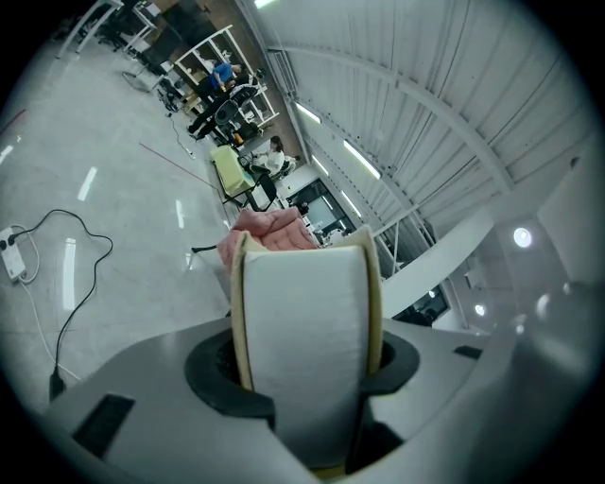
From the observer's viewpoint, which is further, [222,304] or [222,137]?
[222,137]

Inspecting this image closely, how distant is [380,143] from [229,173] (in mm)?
2887

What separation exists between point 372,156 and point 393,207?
1.681m

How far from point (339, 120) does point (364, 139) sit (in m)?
0.949

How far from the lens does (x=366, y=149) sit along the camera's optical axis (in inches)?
115.02

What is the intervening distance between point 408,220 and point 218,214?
2.344 meters

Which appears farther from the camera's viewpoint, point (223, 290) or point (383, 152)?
point (383, 152)

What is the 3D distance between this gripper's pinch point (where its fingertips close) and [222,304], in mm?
1225

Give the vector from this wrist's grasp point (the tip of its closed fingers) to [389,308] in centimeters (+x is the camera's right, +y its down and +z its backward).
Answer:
(75.4, 53.0, -94.8)

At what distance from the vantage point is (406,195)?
257.6 centimetres

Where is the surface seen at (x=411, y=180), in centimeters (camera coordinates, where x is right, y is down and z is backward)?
(207.4, -116.3, -219.2)

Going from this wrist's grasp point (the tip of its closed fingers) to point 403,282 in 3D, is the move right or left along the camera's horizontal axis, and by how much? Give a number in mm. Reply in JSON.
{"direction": "right", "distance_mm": 930}

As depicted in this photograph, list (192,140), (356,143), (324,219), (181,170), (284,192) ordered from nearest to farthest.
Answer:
(181,170), (192,140), (356,143), (284,192), (324,219)

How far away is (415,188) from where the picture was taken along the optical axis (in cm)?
222.2

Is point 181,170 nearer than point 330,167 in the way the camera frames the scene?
Yes

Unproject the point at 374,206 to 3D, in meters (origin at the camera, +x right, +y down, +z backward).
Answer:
(2.448, -1.176, -4.432)

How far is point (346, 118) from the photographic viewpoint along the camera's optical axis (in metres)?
2.707

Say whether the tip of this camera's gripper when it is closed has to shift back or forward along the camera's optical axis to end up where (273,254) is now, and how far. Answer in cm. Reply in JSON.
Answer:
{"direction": "back", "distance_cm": 3.7}

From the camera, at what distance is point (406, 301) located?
1.021 m

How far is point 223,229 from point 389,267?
6.898 ft

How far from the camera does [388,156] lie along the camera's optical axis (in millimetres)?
2377

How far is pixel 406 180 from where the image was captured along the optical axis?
2.318 m

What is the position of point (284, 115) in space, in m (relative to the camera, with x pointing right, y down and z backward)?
(-0.658, -4.635, -4.240)

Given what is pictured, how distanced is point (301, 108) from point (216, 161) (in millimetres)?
3150

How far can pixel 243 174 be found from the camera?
2.066 meters

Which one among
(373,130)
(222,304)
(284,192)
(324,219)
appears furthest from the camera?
(324,219)

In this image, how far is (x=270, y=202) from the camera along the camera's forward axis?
1855 millimetres
